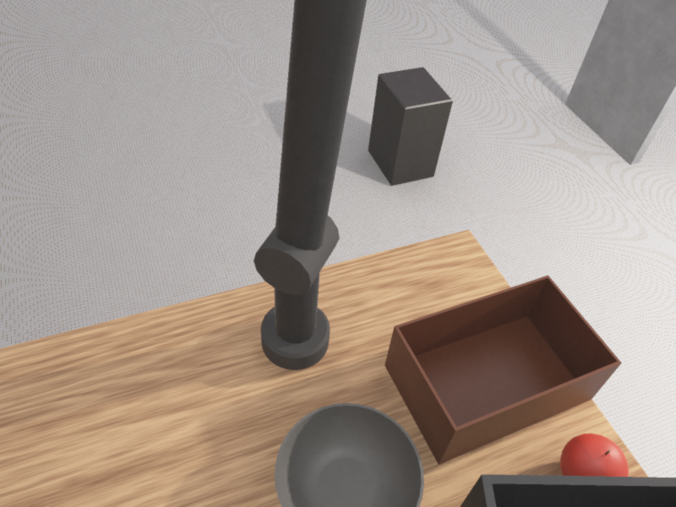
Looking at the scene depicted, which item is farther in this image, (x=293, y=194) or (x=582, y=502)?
(x=582, y=502)

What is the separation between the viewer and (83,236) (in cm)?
170.9

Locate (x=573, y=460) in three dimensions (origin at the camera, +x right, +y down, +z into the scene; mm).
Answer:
(246, 216, 608)

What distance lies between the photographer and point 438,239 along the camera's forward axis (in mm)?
873

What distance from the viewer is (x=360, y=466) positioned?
0.632 meters

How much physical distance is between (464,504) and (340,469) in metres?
0.136

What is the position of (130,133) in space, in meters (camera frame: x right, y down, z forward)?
(-0.727, -0.422, 2.040)

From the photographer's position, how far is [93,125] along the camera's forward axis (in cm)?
205.4

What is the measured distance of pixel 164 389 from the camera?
2.234 feet

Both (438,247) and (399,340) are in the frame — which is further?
(438,247)

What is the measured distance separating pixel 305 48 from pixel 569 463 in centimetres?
49.4

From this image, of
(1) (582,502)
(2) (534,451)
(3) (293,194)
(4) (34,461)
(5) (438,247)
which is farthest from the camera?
(5) (438,247)

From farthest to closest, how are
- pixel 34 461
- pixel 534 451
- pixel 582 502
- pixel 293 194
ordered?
pixel 534 451, pixel 34 461, pixel 582 502, pixel 293 194

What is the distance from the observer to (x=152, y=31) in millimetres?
2507

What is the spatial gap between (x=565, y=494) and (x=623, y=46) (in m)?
1.925

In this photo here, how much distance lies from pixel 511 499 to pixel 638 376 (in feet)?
3.810

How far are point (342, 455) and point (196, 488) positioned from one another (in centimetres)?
15.8

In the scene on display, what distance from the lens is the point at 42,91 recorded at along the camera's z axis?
2.166 meters

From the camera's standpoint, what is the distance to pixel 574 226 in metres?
1.882

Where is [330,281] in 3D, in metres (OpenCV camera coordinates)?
(-0.010, 0.039, 0.805)

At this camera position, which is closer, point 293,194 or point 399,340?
point 293,194

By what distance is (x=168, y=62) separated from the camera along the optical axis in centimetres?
235.3

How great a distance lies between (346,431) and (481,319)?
0.732ft
